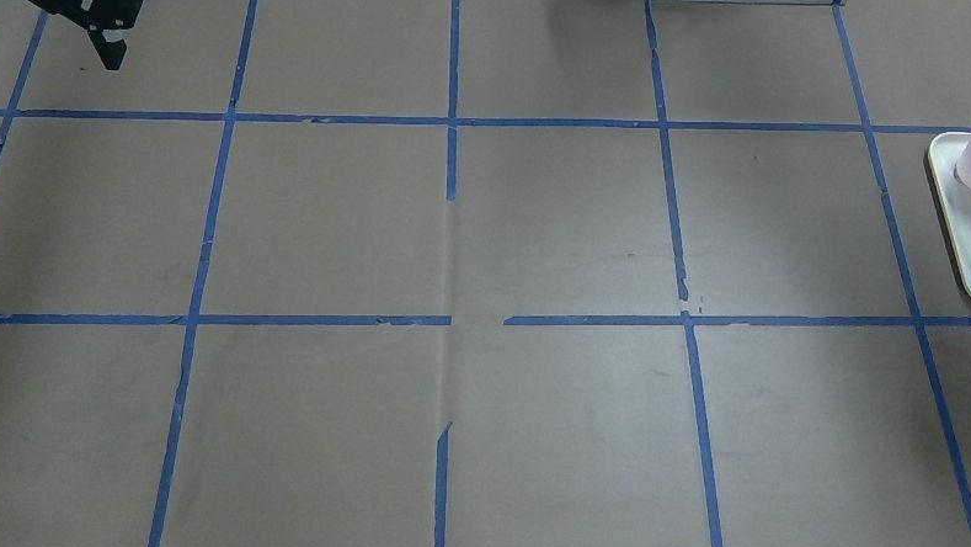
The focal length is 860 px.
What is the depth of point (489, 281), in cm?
87.2
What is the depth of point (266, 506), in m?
0.759
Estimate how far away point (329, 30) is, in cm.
103.2
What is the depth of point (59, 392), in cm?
79.9
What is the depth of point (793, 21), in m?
1.072
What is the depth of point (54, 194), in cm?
90.1
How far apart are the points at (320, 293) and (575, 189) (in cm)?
29.1
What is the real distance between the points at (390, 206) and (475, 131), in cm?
13.2
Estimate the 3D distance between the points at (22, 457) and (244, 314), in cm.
22.3
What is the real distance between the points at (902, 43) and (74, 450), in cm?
100.6
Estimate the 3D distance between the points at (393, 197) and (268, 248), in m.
0.138
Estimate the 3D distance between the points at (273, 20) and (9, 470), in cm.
55.2
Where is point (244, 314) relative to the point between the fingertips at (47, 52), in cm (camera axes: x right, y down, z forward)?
3.7, 21.2, 28.6
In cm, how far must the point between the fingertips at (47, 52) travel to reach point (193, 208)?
36.1
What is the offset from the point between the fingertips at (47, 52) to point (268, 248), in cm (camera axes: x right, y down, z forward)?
4.9, 14.9, 32.8
